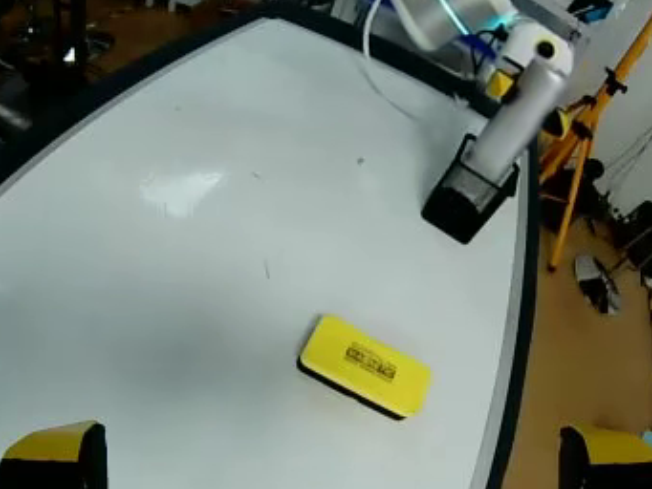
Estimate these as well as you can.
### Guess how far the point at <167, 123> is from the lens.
~46.6 cm

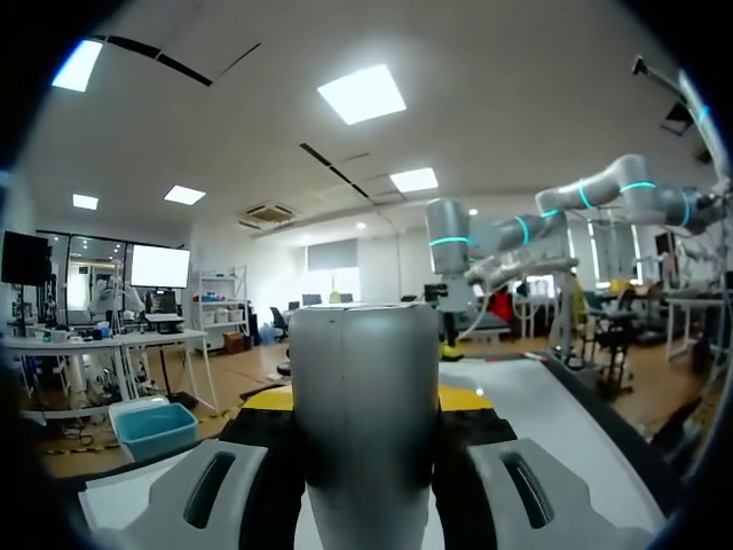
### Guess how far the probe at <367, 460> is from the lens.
~6.3 cm

